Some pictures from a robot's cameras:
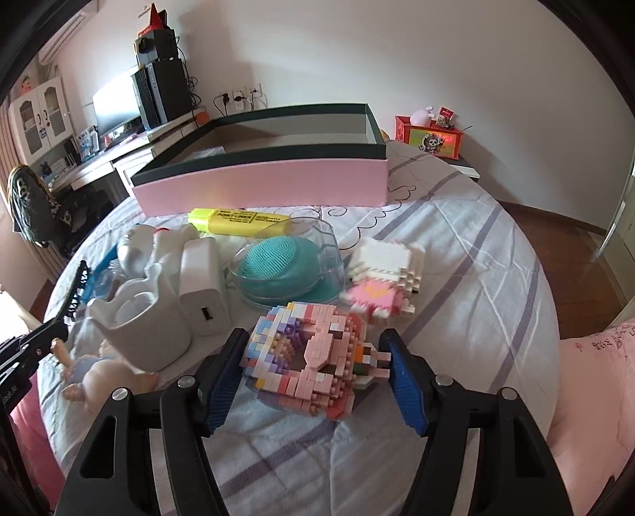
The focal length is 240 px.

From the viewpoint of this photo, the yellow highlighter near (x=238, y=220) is 19.1 centimeters away.
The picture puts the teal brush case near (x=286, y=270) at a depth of 13.3 centimeters.
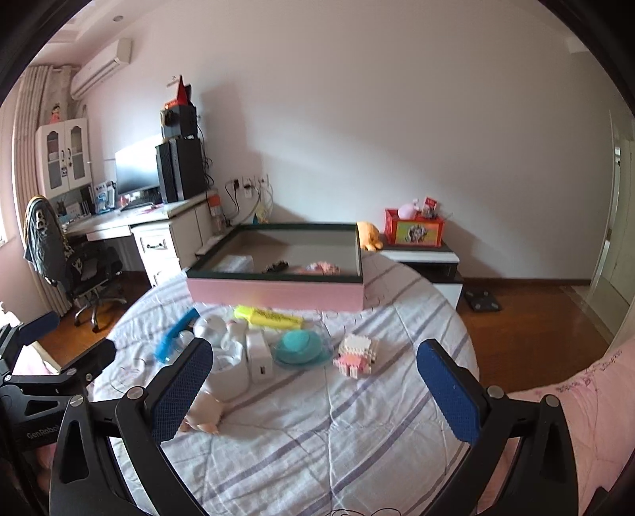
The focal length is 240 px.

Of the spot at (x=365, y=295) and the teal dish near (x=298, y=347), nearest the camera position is the teal dish near (x=298, y=347).
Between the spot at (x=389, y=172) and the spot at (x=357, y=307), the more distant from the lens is the spot at (x=389, y=172).
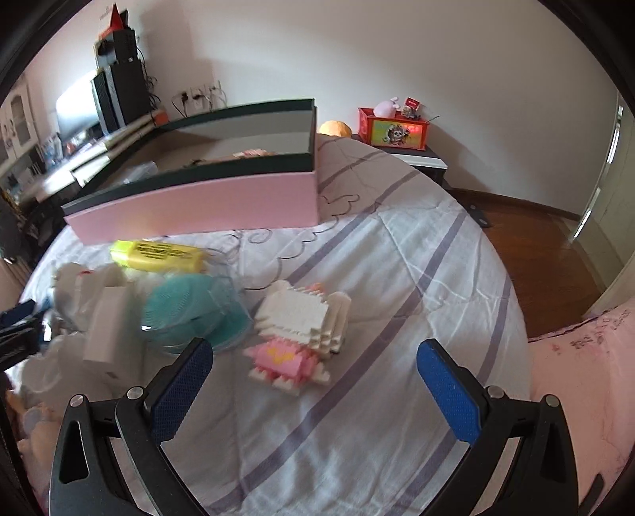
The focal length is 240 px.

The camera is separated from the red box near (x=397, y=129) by 96.0 centimeters.
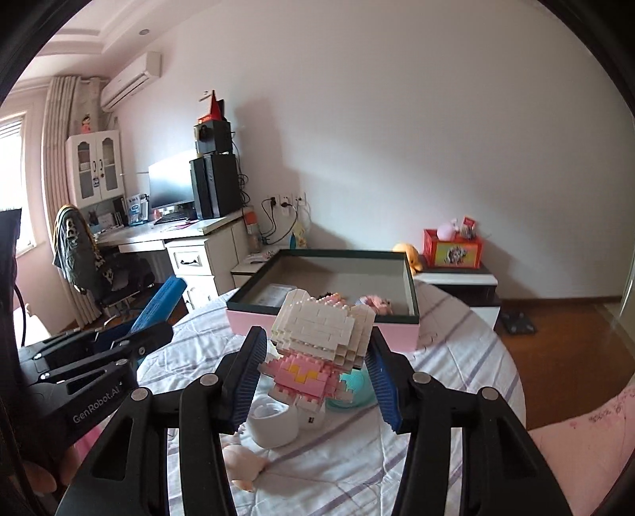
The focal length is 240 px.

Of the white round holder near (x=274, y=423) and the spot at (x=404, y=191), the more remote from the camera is the spot at (x=404, y=191).
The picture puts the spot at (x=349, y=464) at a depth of 16.8 centimeters.
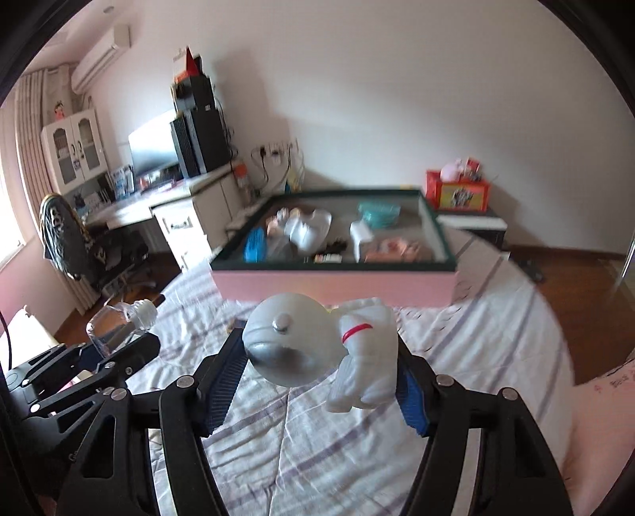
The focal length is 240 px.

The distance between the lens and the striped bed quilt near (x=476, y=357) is 17.5 centimeters.
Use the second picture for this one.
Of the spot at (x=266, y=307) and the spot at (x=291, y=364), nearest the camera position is the spot at (x=291, y=364).
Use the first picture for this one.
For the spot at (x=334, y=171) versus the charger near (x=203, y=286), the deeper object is the spot at (x=334, y=171).
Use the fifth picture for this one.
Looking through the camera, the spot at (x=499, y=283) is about 23.7 centimeters away.
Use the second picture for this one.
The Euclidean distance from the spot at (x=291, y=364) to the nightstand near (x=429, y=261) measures 109.1 centimeters.
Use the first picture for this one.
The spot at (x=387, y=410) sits 9.5 centimeters from the camera.
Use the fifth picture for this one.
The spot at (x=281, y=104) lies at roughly 111.0 centimeters from the camera.
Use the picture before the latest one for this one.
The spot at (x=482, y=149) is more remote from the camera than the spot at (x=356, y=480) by 90.1 centimeters.
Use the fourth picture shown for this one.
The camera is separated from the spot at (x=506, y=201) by 111.9 centimeters.
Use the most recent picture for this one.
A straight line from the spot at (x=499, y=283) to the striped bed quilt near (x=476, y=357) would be 12.2 centimeters long.
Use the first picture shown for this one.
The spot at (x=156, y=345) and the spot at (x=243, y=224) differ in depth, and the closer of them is the spot at (x=156, y=345).
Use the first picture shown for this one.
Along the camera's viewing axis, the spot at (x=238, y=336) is 10.0 centimeters out.
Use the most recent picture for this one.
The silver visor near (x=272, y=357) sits 8.8 centimeters from the camera.
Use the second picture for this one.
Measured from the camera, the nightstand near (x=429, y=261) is 114.7 centimeters away.
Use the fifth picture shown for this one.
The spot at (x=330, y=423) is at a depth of 16.0 centimeters.
